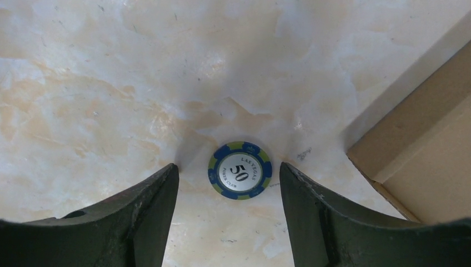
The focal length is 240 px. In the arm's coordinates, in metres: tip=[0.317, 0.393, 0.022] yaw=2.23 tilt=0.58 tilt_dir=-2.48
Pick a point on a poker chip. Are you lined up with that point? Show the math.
Poker chip: at (239, 166)
Spot straight below the gripper: (229, 167)
Error right in the image ~ 0.007 m
Error up in the image ~ 0.001 m
Image right, in the arm's axes = (cos(yaw), sin(yaw)) = (cos(2.23), sin(2.23)) = (-0.612, 0.790)
Image up, in the arm's axes = (-sin(yaw), cos(yaw)) = (-0.790, -0.612)
Move = error right * image right + error up * image up = 0.007 * (-0.612, 0.790) + 0.001 * (-0.790, -0.612) = (-0.005, 0.005) m
New position = tip + move = (0.317, 0.393) + (-0.005, 0.005) = (0.312, 0.398) m
Length of the move = sqrt((-0.005)**2 + 0.005**2) = 0.007 m
Lined up (within 0.02 m)? 0.007 < 0.02, so yes
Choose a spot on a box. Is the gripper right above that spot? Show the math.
Box: at (411, 154)
Spot straight below the gripper: (229, 167)
Error right in the image ~ 0.086 m
Error up in the image ~ 0.022 m
Image right, in the arm's axes = (cos(yaw), sin(yaw)) = (cos(2.23), sin(2.23)) = (-0.612, 0.790)
Image up, in the arm's axes = (-sin(yaw), cos(yaw)) = (-0.790, -0.612)
Move = error right * image right + error up * image up = 0.086 * (-0.612, 0.790) + 0.022 * (-0.790, -0.612) = (-0.070, 0.054) m
New position = tip + move = (0.317, 0.393) + (-0.070, 0.054) = (0.247, 0.447) m
Length of the move = sqrt((-0.070)**2 + 0.054**2) = 0.088 m
Lined up (within 0.02 m)? 0.088 >= 0.02, so no
